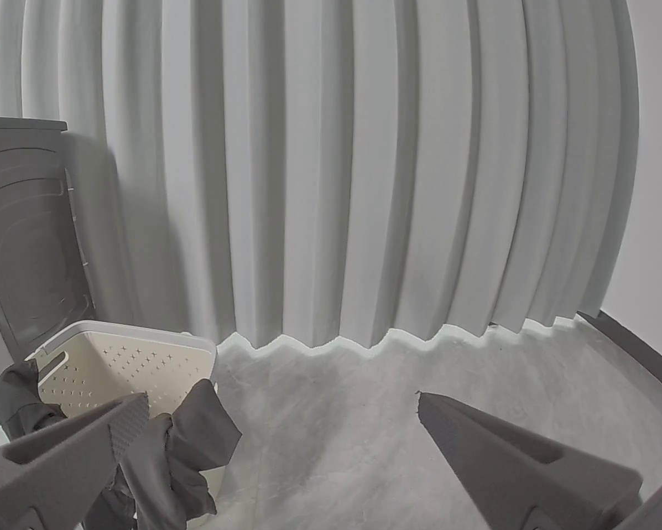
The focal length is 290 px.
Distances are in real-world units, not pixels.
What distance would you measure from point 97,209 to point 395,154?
3.244 feet

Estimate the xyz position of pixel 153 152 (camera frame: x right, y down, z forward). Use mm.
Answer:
(-555, -362, 762)

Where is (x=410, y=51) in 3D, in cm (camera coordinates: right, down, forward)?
(26.3, -63.5, 74.0)

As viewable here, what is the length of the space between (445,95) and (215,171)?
758mm

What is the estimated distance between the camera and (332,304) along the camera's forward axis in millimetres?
1019

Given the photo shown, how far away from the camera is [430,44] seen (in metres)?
0.76

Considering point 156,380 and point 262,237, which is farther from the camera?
point 262,237

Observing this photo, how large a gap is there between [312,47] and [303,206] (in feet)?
1.56

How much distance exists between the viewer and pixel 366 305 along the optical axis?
1.01 metres

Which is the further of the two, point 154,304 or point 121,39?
point 154,304

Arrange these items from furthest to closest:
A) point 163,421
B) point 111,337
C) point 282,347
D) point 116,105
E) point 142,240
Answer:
point 282,347, point 142,240, point 116,105, point 111,337, point 163,421

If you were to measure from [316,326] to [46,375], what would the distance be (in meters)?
0.81

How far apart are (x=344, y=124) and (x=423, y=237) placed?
0.46 metres

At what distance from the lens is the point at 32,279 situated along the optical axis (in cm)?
48.4

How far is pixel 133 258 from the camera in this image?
81.3 centimetres

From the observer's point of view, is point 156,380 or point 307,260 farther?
point 307,260

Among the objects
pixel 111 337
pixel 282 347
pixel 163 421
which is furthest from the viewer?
pixel 282 347

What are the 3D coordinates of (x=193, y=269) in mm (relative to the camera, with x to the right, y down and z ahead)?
(-455, 17, 890)

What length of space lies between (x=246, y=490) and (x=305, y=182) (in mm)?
833

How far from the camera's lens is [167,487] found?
27.4 centimetres

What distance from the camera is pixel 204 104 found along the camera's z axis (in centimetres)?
70.5

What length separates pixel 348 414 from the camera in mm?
796

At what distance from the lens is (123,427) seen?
0.08 m
